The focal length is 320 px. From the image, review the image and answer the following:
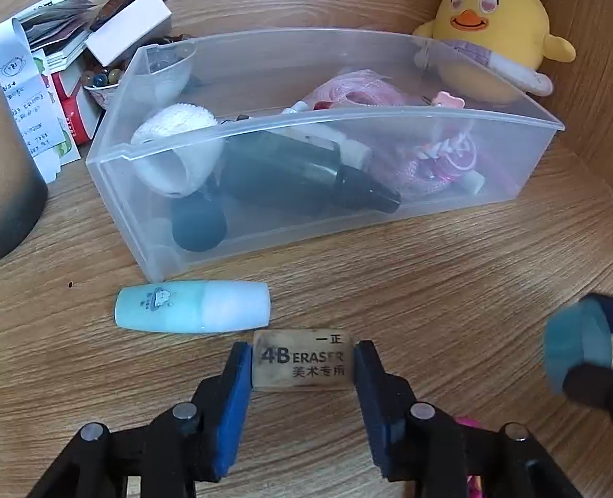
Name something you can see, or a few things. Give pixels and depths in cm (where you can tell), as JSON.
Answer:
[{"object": "desk", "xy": [409, 267], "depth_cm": 16.1}, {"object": "clear bin", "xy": [331, 142]}]

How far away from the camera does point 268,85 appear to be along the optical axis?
240 mm

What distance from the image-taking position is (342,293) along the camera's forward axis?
5.88 inches

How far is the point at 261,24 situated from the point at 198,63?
139 millimetres

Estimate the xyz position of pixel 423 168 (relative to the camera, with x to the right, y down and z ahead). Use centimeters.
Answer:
(5.8, -4.0, 14.8)

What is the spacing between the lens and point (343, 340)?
0.123 metres

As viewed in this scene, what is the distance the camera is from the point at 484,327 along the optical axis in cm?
13.9

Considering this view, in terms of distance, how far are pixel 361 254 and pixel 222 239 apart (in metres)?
0.071

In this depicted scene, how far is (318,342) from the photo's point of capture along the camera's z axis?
122 mm

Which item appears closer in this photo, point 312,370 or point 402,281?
point 312,370

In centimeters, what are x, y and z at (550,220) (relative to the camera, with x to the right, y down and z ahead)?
(19.1, -2.6, 19.7)

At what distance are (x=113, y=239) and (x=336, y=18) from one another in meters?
0.339

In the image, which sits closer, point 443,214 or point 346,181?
point 346,181

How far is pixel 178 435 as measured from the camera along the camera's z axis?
0.063 metres

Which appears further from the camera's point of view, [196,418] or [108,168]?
[108,168]

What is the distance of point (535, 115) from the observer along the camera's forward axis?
166 mm

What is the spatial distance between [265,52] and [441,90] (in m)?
0.160

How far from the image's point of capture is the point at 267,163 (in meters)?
0.117
